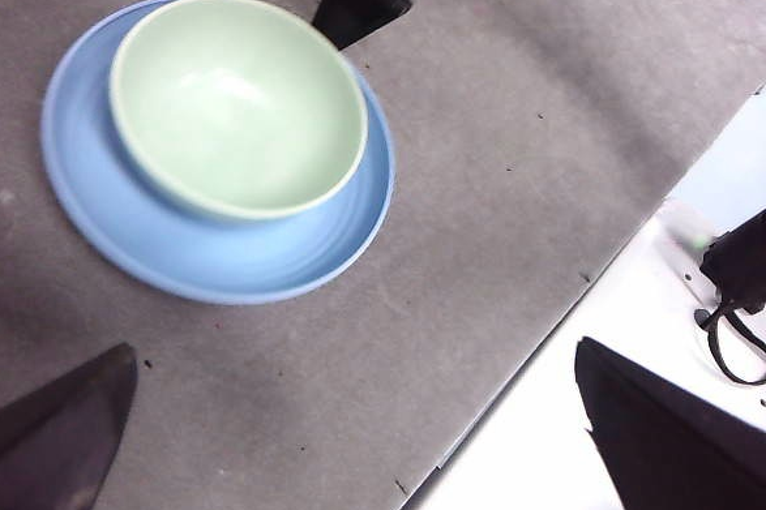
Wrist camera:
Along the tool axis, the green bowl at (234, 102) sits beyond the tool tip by 284 mm.
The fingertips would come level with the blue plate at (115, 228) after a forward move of 197 mm.
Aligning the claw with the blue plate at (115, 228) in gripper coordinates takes 134 mm to the left and 50 mm down.
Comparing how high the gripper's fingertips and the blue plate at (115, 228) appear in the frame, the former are lower.
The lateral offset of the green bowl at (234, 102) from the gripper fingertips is 82 mm to the left.
